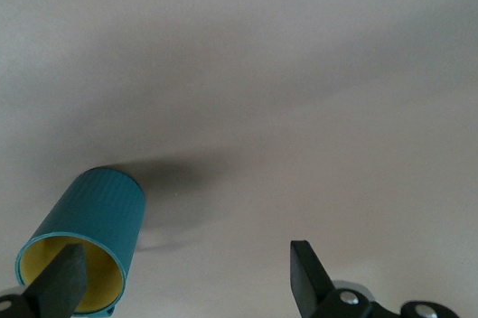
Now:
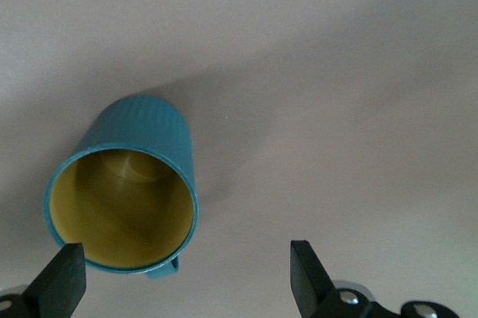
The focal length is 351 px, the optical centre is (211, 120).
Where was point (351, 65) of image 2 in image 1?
[282, 172]
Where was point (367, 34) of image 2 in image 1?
[298, 151]
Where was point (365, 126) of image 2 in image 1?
[289, 219]
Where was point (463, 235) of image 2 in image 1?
hidden
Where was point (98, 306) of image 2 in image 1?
hidden
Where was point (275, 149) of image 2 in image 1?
[213, 224]
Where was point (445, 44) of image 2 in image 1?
[361, 168]
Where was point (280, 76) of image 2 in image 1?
[223, 171]
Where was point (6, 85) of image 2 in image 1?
[6, 144]
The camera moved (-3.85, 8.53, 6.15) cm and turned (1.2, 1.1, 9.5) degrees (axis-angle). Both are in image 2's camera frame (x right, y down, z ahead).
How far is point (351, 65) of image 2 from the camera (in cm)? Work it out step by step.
In image 1: (282, 172)
Lens distortion: small
With the camera's turn undone = (282, 172) rotated by (-1.2, -1.1, -9.5) degrees = (283, 167)
Disparity in y = 167 - 65 = 102 px
Pixels from centre = 167 - 120 = 47 px
Depth = (focal length * move down - pixels from centre * move ahead) / disparity = (351 * 8.53 - 47 * 6.15) / 102 = (2994.03 - 289.05) / 102 = 2704.98 / 102 = 26.5 cm
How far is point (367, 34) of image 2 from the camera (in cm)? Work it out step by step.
In image 1: (298, 151)
Lens distortion: small
With the camera's turn undone = (298, 151) rotated by (-1.2, -1.1, -9.5) degrees = (296, 144)
Disparity in y = 144 - 34 = 110 px
Pixels from centre = 144 - 120 = 24 px
Depth = (focal length * move down - pixels from centre * move ahead) / disparity = (351 * 8.53 - 24 * 6.15) / 110 = (2994.03 - 147.6) / 110 = 2846.43 / 110 = 25.9 cm
